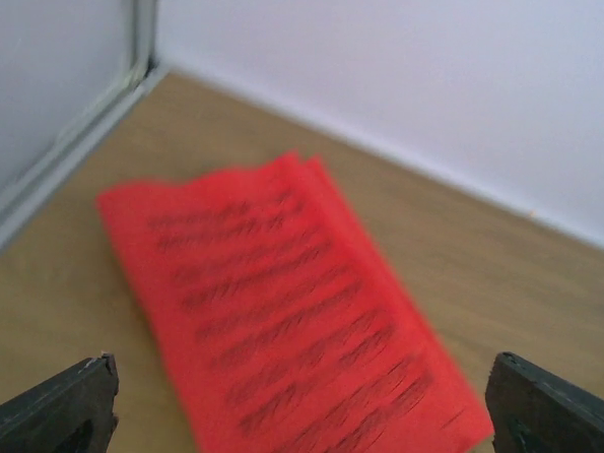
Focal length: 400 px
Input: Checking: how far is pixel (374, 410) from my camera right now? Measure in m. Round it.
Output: Somewhere near 0.28 meters.
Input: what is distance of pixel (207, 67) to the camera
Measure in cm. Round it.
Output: The depth is 49 centimeters.
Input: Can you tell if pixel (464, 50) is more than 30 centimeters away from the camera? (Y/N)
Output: Y
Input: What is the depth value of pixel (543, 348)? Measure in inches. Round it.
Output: It's roughly 15 inches from the lens.
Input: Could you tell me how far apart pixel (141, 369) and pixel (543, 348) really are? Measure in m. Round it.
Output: Looks like 0.36 meters.
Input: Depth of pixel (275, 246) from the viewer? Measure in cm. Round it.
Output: Roughly 35 centimeters from the viewpoint.
